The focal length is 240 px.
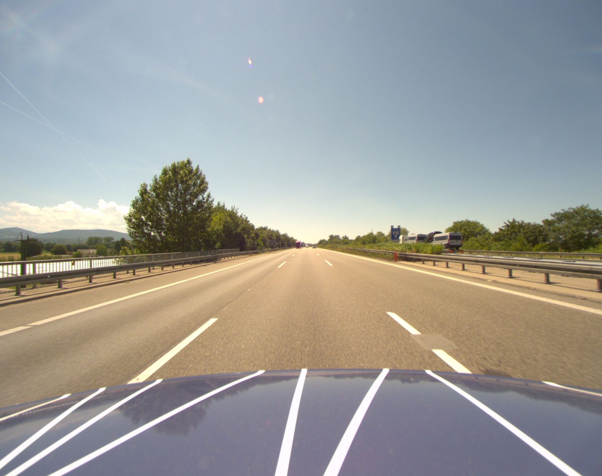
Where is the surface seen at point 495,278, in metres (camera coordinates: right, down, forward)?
(7.69, 1.61, 9.39)

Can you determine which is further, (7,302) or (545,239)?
(545,239)

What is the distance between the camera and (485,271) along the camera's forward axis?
11.3 metres

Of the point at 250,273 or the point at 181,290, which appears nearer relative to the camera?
the point at 181,290

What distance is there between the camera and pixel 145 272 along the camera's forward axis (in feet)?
49.5

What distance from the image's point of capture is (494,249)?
123 ft

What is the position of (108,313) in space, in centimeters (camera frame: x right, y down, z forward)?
(-519, 204, 647)

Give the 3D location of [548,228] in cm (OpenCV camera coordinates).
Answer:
(3469, -125, 3343)

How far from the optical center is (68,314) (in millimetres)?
6474

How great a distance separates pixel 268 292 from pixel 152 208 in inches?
790

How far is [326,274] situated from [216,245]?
23.4 m

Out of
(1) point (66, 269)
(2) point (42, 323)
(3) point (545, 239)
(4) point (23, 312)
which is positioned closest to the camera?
(2) point (42, 323)

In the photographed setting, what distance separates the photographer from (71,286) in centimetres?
1035

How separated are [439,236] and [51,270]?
41917 mm

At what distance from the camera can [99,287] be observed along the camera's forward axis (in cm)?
1035

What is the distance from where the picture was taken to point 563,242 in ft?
103

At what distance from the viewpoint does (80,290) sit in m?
9.49

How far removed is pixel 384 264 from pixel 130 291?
1477 cm

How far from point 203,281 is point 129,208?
1825 cm

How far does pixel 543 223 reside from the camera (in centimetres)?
3476

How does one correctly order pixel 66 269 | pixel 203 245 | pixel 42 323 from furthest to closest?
pixel 203 245, pixel 66 269, pixel 42 323

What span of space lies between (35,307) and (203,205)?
19775 mm

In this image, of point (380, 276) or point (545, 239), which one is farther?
point (545, 239)
